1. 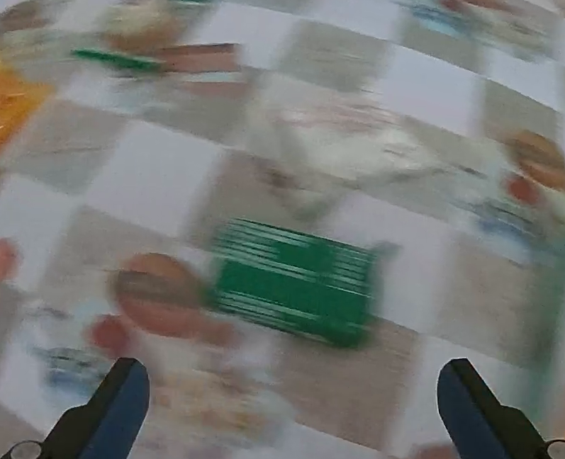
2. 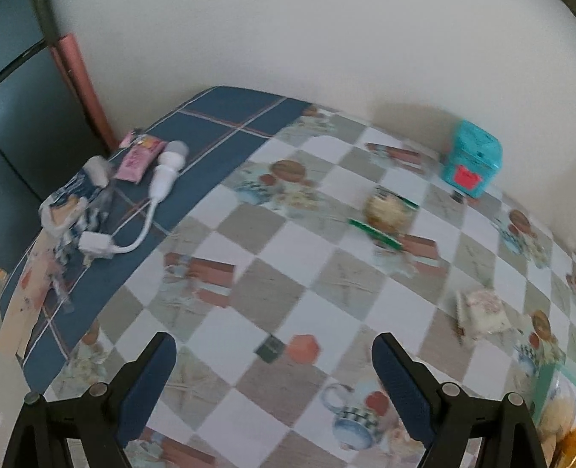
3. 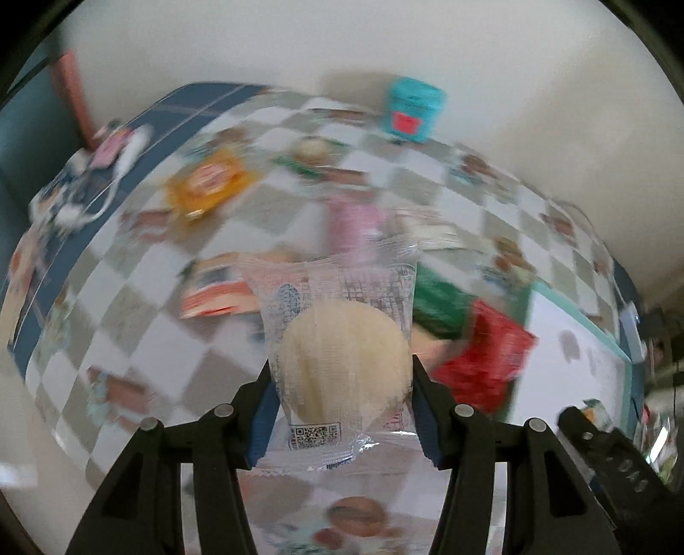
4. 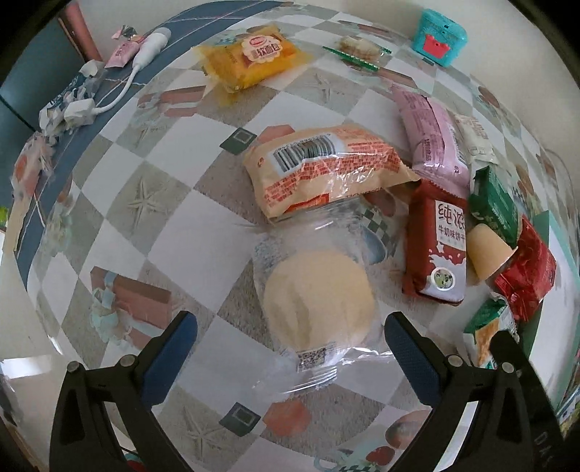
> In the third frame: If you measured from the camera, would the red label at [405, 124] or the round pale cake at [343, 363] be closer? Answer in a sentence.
The closer one is the round pale cake.
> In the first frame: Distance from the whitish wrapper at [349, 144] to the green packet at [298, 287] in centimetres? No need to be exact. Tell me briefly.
Best guess: 8 cm.
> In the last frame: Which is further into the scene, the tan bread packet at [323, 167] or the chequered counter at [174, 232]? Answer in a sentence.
The chequered counter is farther.
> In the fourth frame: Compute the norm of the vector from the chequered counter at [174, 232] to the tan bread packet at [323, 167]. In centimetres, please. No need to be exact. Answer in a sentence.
I'd say 11 cm.
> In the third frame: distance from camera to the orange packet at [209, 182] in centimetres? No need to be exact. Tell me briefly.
23 cm from the camera.
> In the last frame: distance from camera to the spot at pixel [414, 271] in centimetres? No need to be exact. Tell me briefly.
Approximately 12 cm.
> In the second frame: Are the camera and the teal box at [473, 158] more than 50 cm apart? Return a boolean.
False
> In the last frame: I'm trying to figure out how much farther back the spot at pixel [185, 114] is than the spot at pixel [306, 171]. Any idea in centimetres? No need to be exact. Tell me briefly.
6 cm more distance.
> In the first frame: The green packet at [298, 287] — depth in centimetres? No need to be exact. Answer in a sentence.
I'd estimate 18 cm.
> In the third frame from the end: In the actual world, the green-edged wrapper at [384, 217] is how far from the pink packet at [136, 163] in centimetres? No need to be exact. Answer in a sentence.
I'd say 37 cm.
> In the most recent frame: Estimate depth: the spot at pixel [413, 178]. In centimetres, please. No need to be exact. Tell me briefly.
Around 12 cm.
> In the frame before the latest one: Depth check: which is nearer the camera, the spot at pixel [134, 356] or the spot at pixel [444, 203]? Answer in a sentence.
The spot at pixel [134, 356] is closer to the camera.
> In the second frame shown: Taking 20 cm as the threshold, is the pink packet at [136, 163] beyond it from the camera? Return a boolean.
True
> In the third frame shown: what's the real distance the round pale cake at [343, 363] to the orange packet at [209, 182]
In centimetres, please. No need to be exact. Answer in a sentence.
I'd say 24 cm.
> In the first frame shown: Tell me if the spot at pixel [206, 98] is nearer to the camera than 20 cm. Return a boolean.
False
